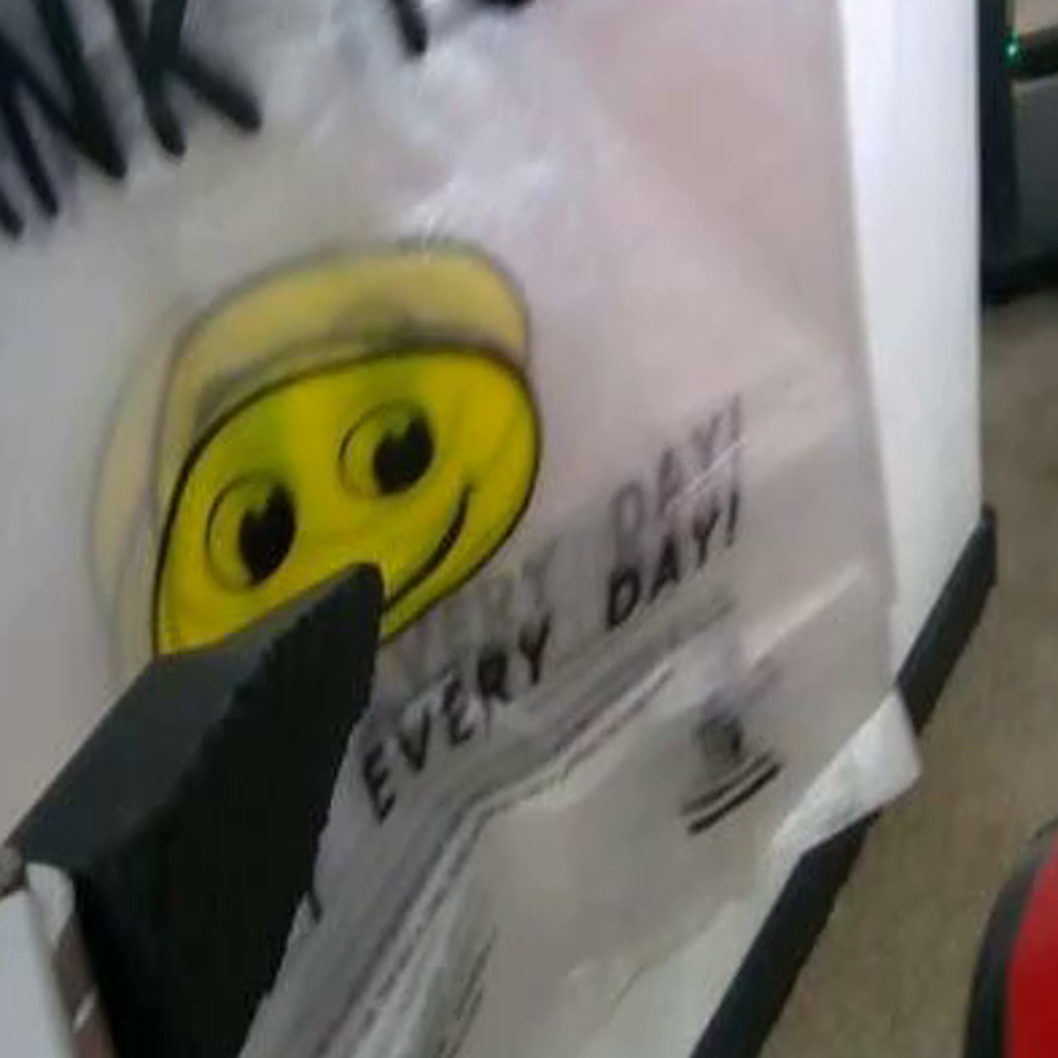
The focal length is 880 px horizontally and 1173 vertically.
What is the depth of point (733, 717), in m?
0.30
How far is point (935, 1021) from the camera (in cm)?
49.0
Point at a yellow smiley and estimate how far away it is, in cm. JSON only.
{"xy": [345, 415], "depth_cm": 20.7}
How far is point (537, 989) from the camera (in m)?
0.28
